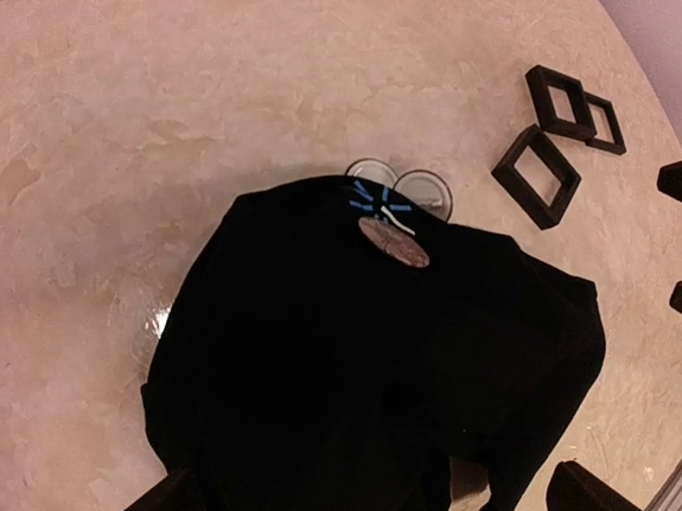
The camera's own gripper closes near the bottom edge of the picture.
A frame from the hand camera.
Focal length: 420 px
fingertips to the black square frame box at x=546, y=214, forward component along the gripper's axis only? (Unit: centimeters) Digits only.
25.1
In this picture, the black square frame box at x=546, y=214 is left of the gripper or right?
right
